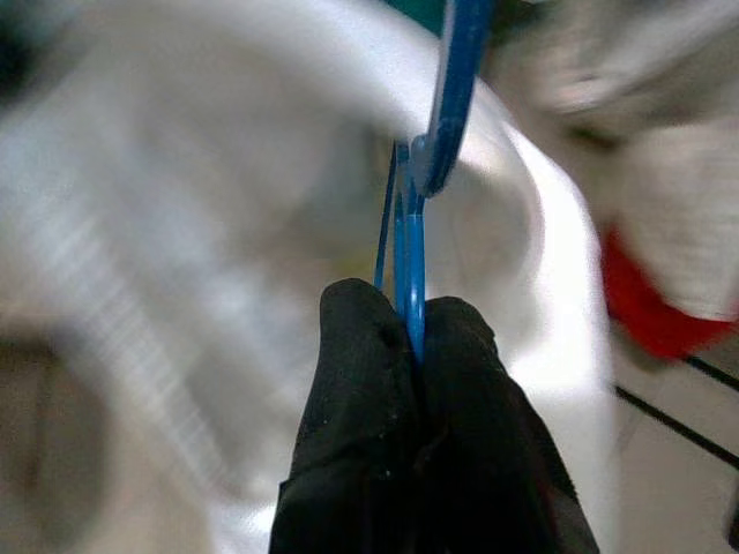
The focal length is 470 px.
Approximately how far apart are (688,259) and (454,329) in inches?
19.85

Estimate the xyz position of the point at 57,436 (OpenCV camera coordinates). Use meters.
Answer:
(-0.603, 0.314, 0.886)

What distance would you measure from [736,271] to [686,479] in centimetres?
57.7

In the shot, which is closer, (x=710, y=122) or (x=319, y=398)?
(x=319, y=398)

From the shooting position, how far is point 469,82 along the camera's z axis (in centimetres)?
6.2

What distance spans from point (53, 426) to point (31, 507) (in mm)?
142

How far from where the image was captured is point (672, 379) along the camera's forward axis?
2.925ft

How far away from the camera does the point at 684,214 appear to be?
43.8cm

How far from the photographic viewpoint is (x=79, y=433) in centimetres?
88.7

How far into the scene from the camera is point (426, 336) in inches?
2.92

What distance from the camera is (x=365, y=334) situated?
0.238ft

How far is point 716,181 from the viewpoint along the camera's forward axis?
0.40 meters

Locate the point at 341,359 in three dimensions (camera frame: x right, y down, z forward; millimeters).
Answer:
(-4, 13, 69)

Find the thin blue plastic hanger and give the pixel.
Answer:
[407, 260]

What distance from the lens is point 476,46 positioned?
58mm

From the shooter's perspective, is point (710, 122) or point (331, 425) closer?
point (331, 425)
